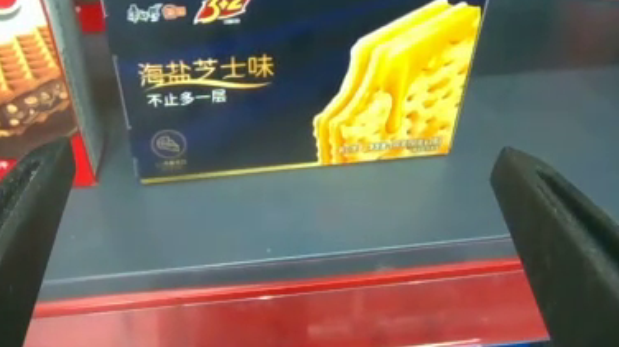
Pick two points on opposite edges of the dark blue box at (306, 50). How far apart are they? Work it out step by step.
True span ≈ 14.9 cm
Endpoints: (115, 69), (479, 34)
Apparent span = sqrt((479 - 115)^2 + (69 - 34)^2) = 366 px
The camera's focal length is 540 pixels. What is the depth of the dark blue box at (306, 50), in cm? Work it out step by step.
Depth = focal length * true span / apparent span = 540 * 14.9 / 366 = 22.0 cm
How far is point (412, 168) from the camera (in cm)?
25.0
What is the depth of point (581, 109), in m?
0.28
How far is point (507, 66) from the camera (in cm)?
31.6
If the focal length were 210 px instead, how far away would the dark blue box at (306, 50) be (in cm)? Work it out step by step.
Depth = focal length * true span / apparent span = 210 * 14.9 / 366 = 8.5 cm
